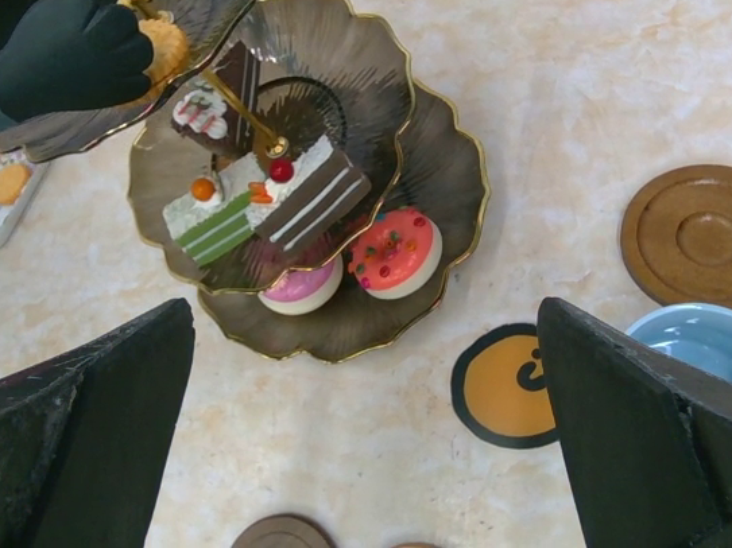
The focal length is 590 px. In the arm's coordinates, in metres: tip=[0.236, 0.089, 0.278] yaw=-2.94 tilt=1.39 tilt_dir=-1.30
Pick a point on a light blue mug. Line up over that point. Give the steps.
Light blue mug: pixel (707, 335)
Going straight down, the gripper lands at: (501, 455)
Offset right in the image: about 0.126 m
Offset up in the image: about 0.050 m
Image right, in the arm's axes = (cos(yaw), sin(yaw)) = (cos(-2.94), sin(-2.94)) = (-0.980, -0.200)
Image up, in the arm's axes = (-sin(yaw), cos(yaw)) = (0.200, -0.980)
Move = offset right * image right + offset up * image up = 0.126 * (-0.980, -0.200) + 0.050 * (0.200, -0.980) = (-0.113, -0.074) m
New position = tip + move = (0.236, 0.089) + (-0.113, -0.074) = (0.123, 0.015) m
Distance to move = sqrt((-0.113)^2 + (-0.074)^2) = 0.135 m
Lined up before the move (within 0.02 m)? 0.135 >= 0.02, so no
